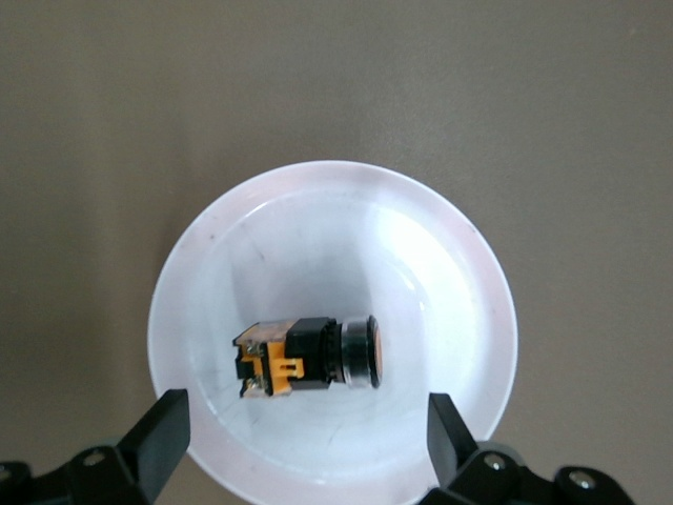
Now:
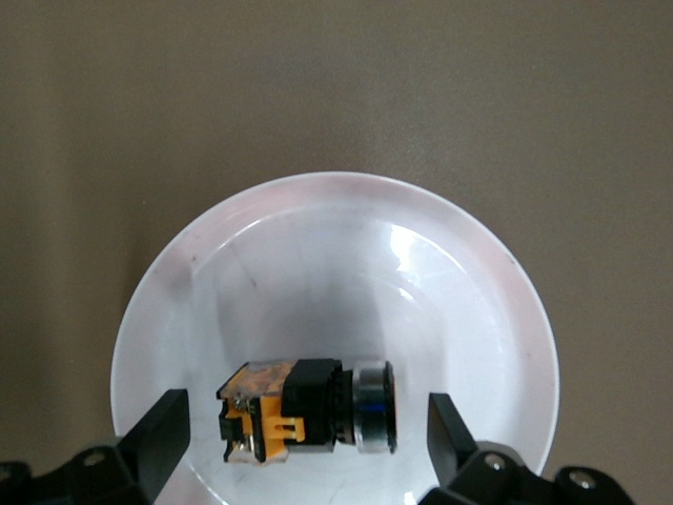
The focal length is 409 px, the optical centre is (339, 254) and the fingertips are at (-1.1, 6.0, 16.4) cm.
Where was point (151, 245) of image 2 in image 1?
[178, 226]
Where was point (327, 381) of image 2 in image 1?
[322, 331]
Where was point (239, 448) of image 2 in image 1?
[251, 387]
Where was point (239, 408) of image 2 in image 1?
[251, 354]
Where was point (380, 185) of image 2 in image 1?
[365, 171]
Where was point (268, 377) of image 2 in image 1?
[274, 330]
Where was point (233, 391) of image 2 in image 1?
[246, 340]
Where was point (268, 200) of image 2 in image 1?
[272, 186]
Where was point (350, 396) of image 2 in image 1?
[340, 342]
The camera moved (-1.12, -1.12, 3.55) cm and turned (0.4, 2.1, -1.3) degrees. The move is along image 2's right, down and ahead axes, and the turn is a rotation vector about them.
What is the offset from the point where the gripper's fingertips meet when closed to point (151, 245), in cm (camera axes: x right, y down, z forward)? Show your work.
In image 1: (178, 226)
Lens distortion: small
Corrected for the turn = (178, 226) rotated by (-0.4, -2.1, 1.3) degrees = (161, 225)
Shift in y = 225 − 245 = -20 px
Pixels from centre = 225 − 254 = -29 px
Depth = (focal length × move down − pixels from centre × move ahead) / shift = (409 × (-1.12) − (-29) × 3.55) / (-20) = (-458.08 − (-102.95)) / (-20) = -355.13 / (-20) = 17.8 cm
Right of the camera = (x − centre x) × depth / focal length = (151 − 339) × 17.8 / 409 = -8.2 cm
Down from the camera = (y − centre y) × depth / focal length = (245 − 254) × 17.8 / 409 = -0.4 cm
From the fingertips = (right, down, depth) − fingertips = (-8.2, -0.4, 17.8) − (-1.1, 6.0, 16.4) = (-7.1, -6.4, 1.4) cm
Between the fingers? no
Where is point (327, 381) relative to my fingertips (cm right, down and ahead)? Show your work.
In image 1: (322, 331)
Lens distortion: small
Corrected for the turn = (322, 331) rotated by (-0.4, -2.1, 1.3) degrees = (305, 334)
Shift in y = 334 − 381 = -47 px
Pixels from centre = 334 − 254 = 80 px
Depth = (focal length × move down − pixels from centre × move ahead) / shift = (409 × (-1.12) − 80 × 3.55) / (-47) = (-458.08 − 284) / (-47) = -742.08 / (-47) = 15.8 cm
Right of the camera = (x − centre x) × depth / focal length = (327 − 339) × 15.8 / 409 = -0.5 cm
Down from the camera = (y − centre y) × depth / focal length = (381 − 254) × 15.8 / 409 = 4.9 cm
From the fingertips = (right, down, depth) − fingertips = (-0.5, 4.9, 15.8) − (-1.1, 6.0, 16.4) = (0.6, -1.1, -0.6) cm
Between the fingers? maybe
